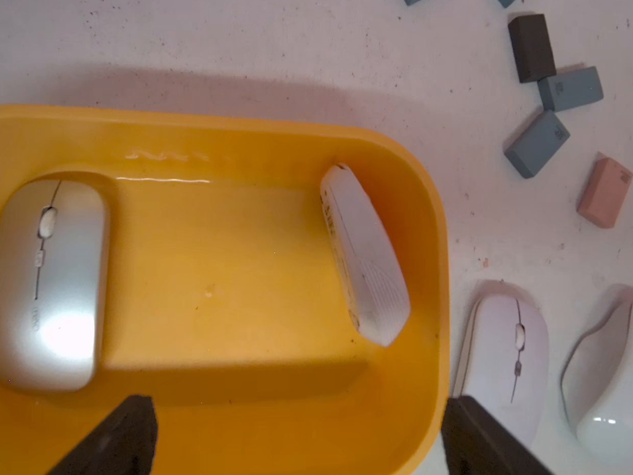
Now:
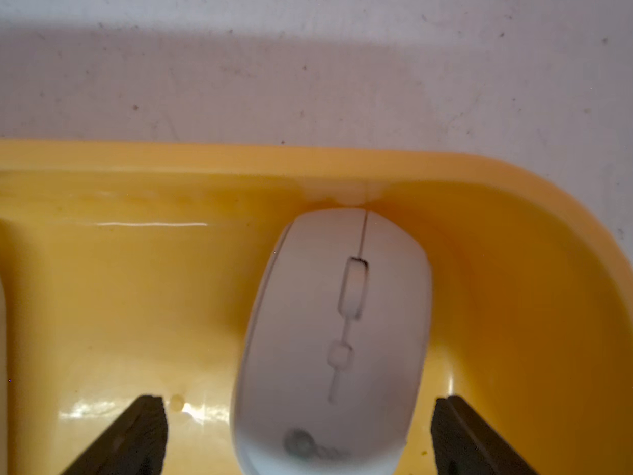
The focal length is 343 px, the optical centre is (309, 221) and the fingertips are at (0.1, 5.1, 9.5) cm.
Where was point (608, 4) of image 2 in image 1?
[452, 72]
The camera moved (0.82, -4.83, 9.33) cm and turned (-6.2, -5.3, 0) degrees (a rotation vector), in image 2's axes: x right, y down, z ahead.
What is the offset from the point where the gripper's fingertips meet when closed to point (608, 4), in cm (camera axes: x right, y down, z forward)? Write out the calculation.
Match in image 1: (452, 72)
Lens distortion: small
With the camera's turn undone = (452, 72) rotated by (6.2, 5.3, 0) degrees = (501, 17)
Shift in x = 501 - 608 = -107 px
Pixels from centre = 501 - 309 = 192 px
Depth = (focal length * move right - pixels from centre * move ahead) / shift = (343 * 0.82 - 192 * 9.33) / (-107) = (281.26 - 1791.36) / (-107) = -1510.1 / (-107) = 14.1 cm
Right of the camera: about 12.4 cm
Down from the camera: about -8.4 cm
From the fingertips = (right, down, depth) - fingertips = (12.4, -8.4, 14.1) - (0.1, 5.1, 9.5) = (12.3, -13.5, 4.6) cm
Between the fingers? no
